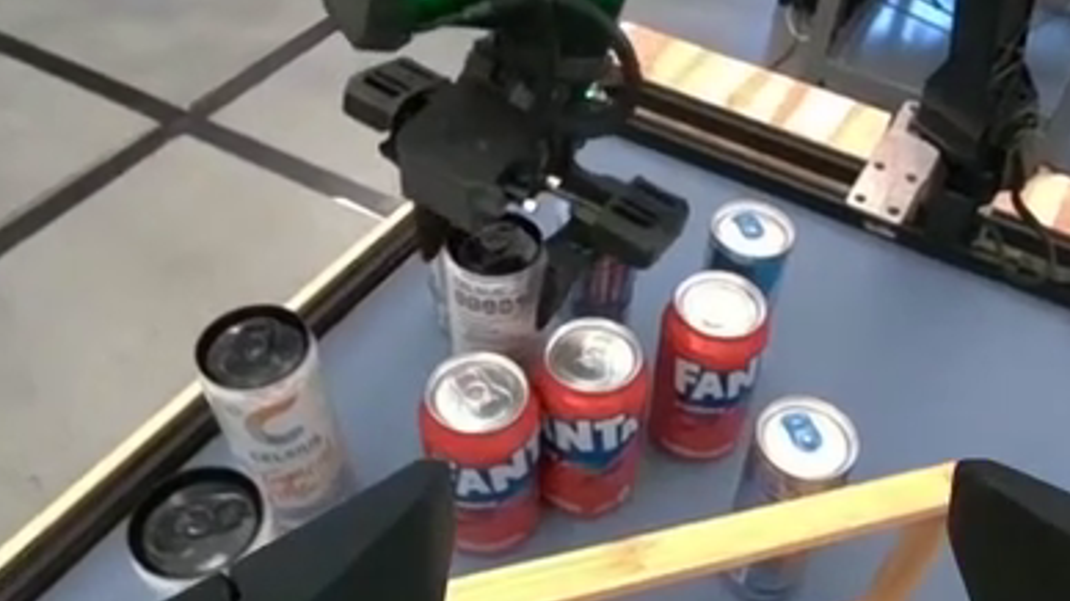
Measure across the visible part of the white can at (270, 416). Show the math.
Actual size: about 5.1 cm
Endpoints: (224, 430), (327, 400)
Size in the image = sqrt((327 - 224)^2 + (430 - 400)^2) = 107 px
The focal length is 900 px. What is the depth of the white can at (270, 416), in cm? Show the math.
Distance = focal length * actual size / size in the image = 900 * 5.1 / 107 = 42.9 cm
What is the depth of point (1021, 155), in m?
0.685
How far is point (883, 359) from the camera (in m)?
0.678
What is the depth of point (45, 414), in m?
1.495
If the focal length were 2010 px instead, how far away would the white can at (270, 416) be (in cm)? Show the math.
Distance = focal length * actual size / size in the image = 2010 * 5.1 / 107 = 95.8 cm
